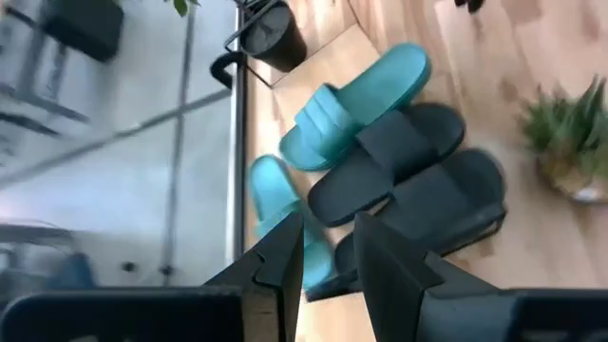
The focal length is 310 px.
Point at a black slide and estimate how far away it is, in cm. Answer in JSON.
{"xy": [408, 141], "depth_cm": 38.4}
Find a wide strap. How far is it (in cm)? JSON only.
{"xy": [328, 126], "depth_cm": 45.2}
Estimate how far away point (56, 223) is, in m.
2.897
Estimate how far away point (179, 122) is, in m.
2.386
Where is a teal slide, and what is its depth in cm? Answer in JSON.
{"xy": [343, 109], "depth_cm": 44.3}
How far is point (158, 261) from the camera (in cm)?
208.6
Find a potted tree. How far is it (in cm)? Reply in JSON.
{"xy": [564, 123], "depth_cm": 30.6}
